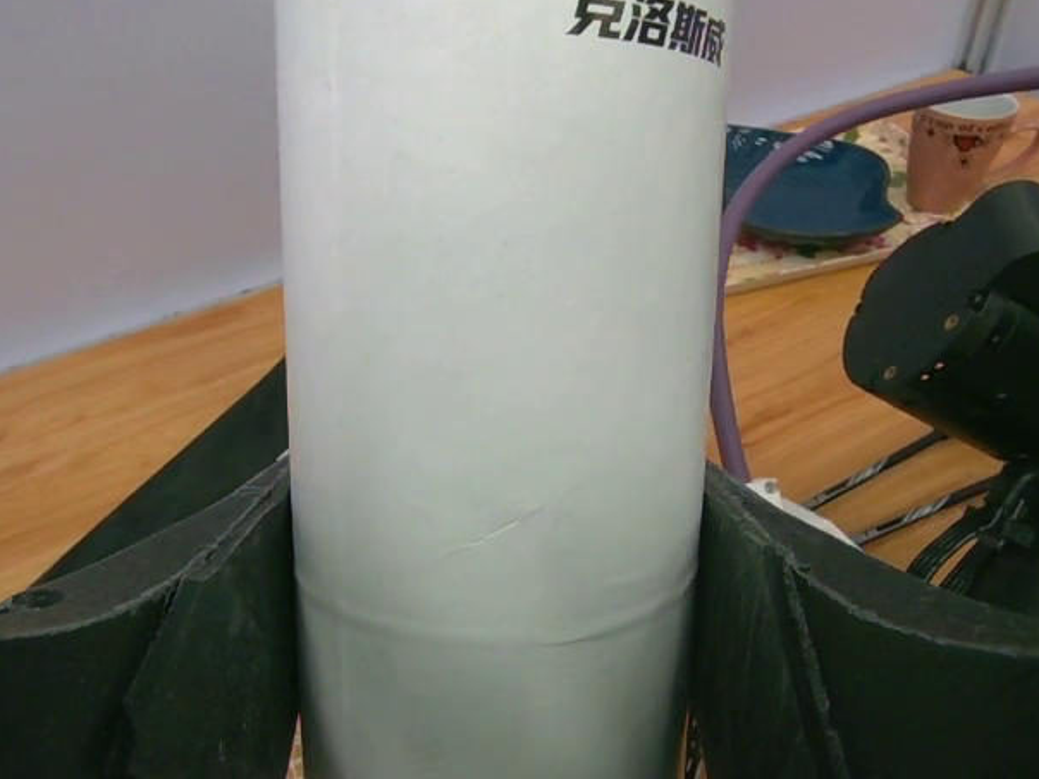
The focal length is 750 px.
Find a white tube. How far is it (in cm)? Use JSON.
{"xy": [501, 138], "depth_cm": 8.0}
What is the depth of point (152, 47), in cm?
53.7
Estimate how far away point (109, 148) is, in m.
0.564
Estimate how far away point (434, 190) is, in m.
0.082
